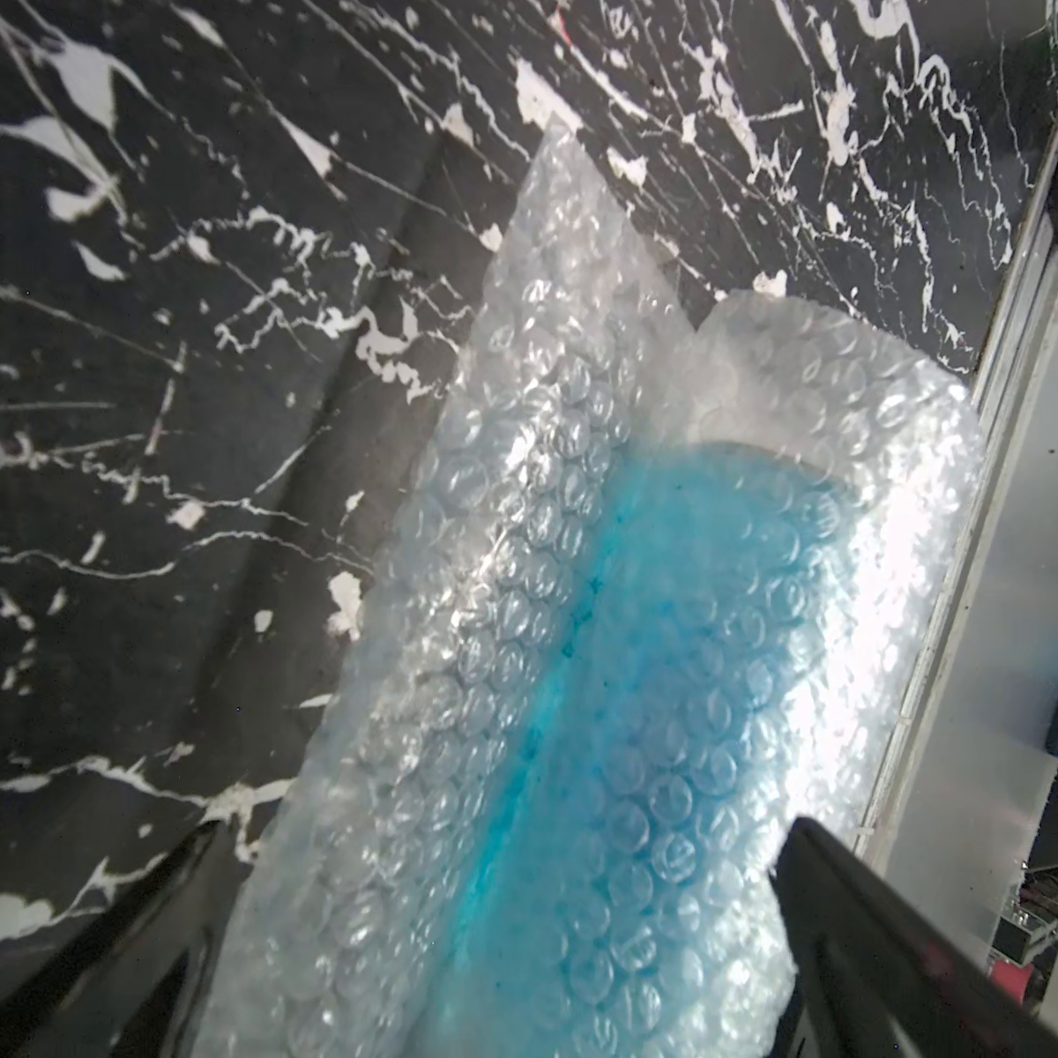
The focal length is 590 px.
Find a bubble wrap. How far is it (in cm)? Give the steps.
Position in the image: (618, 482)
Edge pixels: (372, 590), (871, 789)
Size in pixels = sqrt((871 - 372)^2 + (789 - 590)^2) = 537 px
Actual size: about 12.7 cm
Depth = focal length * actual size / size in pixels = 590 * 12.7 / 537 = 14.0 cm
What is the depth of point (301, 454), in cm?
11.3
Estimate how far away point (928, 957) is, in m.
0.066
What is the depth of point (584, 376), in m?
0.134
